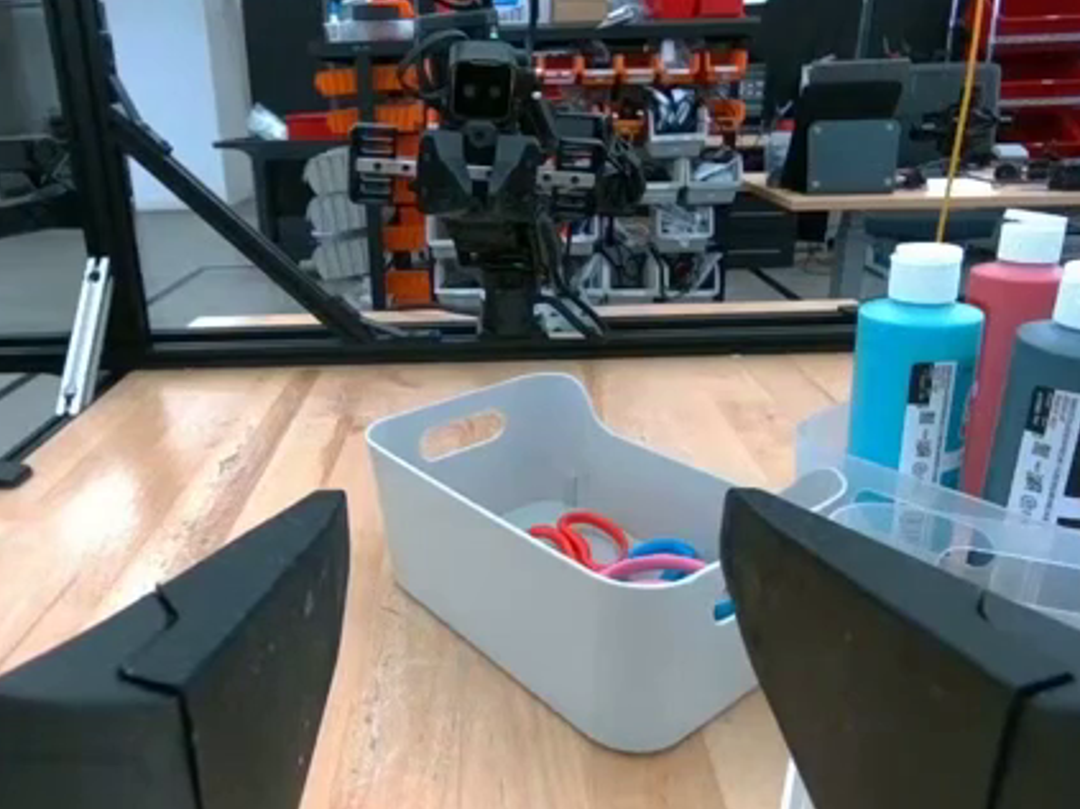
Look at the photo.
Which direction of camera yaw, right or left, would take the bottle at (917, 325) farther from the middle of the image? left
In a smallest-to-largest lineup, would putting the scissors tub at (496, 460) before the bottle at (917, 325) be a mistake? yes
